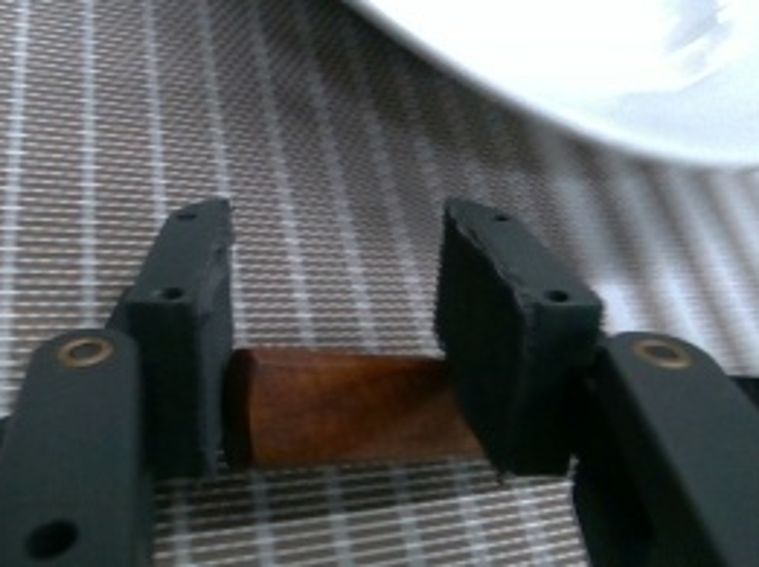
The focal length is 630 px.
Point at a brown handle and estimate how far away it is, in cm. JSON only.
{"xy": [324, 408], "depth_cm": 8.8}
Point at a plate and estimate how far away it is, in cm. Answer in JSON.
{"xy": [641, 21], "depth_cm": 19.8}
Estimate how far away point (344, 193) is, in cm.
13.5
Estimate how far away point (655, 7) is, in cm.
20.0
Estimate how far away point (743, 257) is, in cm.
17.8
